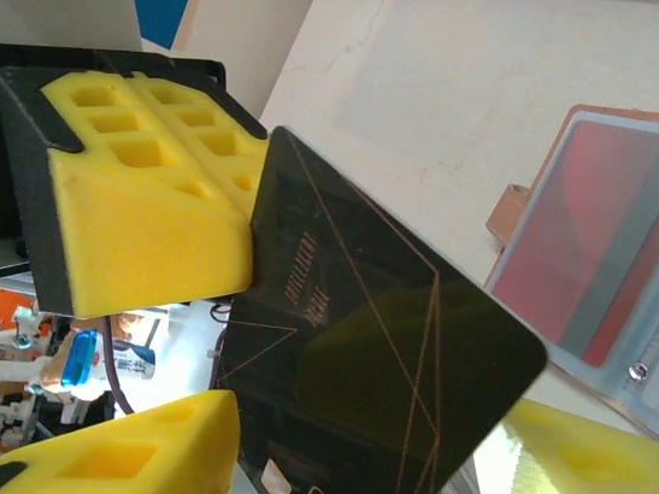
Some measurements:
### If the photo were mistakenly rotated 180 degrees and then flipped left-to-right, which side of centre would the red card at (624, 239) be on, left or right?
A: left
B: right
B

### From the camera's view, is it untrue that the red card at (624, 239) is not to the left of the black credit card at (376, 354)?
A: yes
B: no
B

